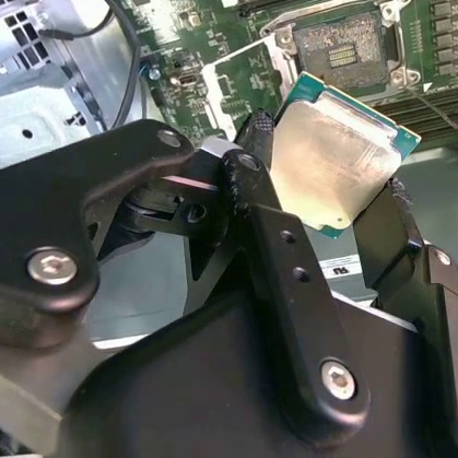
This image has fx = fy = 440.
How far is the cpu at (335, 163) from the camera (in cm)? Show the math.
True size ≈ 4.1 cm
Endpoints: (273, 128), (381, 190)
Apparent size = sqrt((381 - 273)^2 + (190 - 128)^2) = 125 px
Distance = focal length * true size / apparent size = 440 * 4.1 / 125 = 14.4 cm
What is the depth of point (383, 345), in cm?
8.2
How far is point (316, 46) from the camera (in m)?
0.30
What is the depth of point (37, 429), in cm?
5.4
